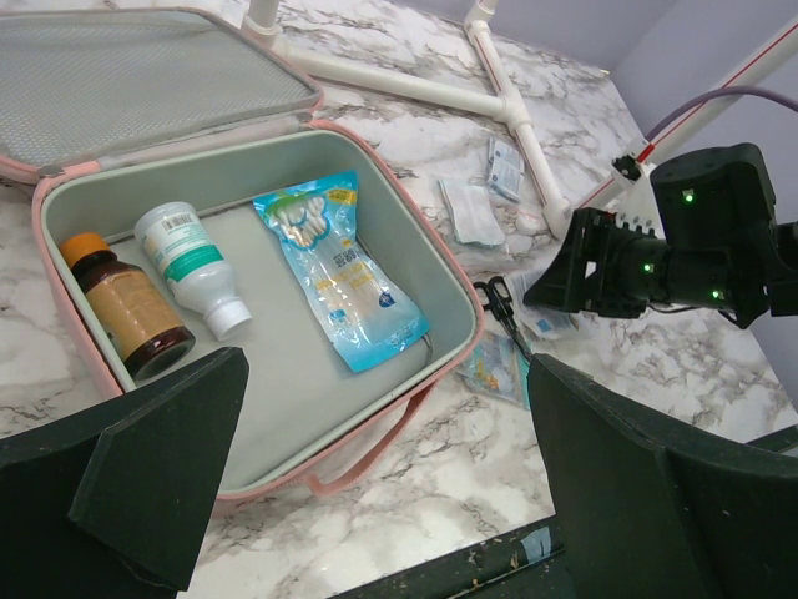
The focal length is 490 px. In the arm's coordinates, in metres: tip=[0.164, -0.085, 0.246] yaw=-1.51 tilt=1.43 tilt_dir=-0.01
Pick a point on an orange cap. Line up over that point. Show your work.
Orange cap: pixel (84, 243)
Spot straight below the gripper: (266, 471)
Error right in the image ~ -0.131 m
Error up in the image ~ 0.135 m
Image right, in the arm's axes = (cos(yaw), sin(yaw)) = (cos(-1.51), sin(-1.51)) = (0.061, -0.998)
Image up, in the arm's axes = (-sin(yaw), cos(yaw)) = (0.998, 0.061)
Move = error right * image right + error up * image up = -0.131 * (0.061, -0.998) + 0.135 * (0.998, 0.061) = (0.127, 0.139) m
New position = tip + move = (0.164, -0.085) + (0.127, 0.139) = (0.291, 0.054) m
Length of the move = sqrt(0.127**2 + 0.139**2) = 0.188 m
Already lined up (within 0.02 m)? 0.188 >= 0.02, so no
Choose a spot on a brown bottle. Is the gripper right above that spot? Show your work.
Brown bottle: pixel (151, 337)
Spot straight below the gripper: (266, 471)
Error right in the image ~ -0.076 m
Error up in the image ~ 0.077 m
Image right, in the arm's axes = (cos(yaw), sin(yaw)) = (cos(-1.51), sin(-1.51)) = (0.061, -0.998)
Image up, in the arm's axes = (-sin(yaw), cos(yaw)) = (0.998, 0.061)
Move = error right * image right + error up * image up = -0.076 * (0.061, -0.998) + 0.077 * (0.998, 0.061) = (0.072, 0.081) m
New position = tip + move = (0.164, -0.085) + (0.072, 0.081) = (0.236, -0.004) m
Length of the move = sqrt(0.072**2 + 0.081**2) = 0.108 m
Lined up (within 0.02 m)? 0.108 >= 0.02, so no
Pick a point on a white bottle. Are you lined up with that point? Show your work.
White bottle: pixel (170, 231)
Spot straight below the gripper: (266, 471)
Error right in the image ~ -0.084 m
Error up in the image ~ 0.156 m
Image right, in the arm's axes = (cos(yaw), sin(yaw)) = (cos(-1.51), sin(-1.51)) = (0.061, -0.998)
Image up, in the arm's axes = (-sin(yaw), cos(yaw)) = (0.998, 0.061)
Move = error right * image right + error up * image up = -0.084 * (0.061, -0.998) + 0.156 * (0.998, 0.061) = (0.151, 0.093) m
New position = tip + move = (0.164, -0.085) + (0.151, 0.093) = (0.315, 0.008) m
Length of the move = sqrt(0.151**2 + 0.093**2) = 0.177 m
Lined up (within 0.02 m)? 0.177 >= 0.02, so no
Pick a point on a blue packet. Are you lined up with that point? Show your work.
Blue packet: pixel (369, 321)
Spot straight below the gripper: (266, 471)
Error right in the image ~ 0.080 m
Error up in the image ~ 0.140 m
Image right, in the arm's axes = (cos(yaw), sin(yaw)) = (cos(-1.51), sin(-1.51)) = (0.061, -0.998)
Image up, in the arm's axes = (-sin(yaw), cos(yaw)) = (0.998, 0.061)
Move = error right * image right + error up * image up = 0.080 * (0.061, -0.998) + 0.140 * (0.998, 0.061) = (0.145, -0.071) m
New position = tip + move = (0.164, -0.085) + (0.145, -0.071) = (0.309, -0.156) m
Length of the move = sqrt(0.145**2 + (-0.071)**2) = 0.161 m
Lined up (within 0.02 m)? 0.161 >= 0.02, so no
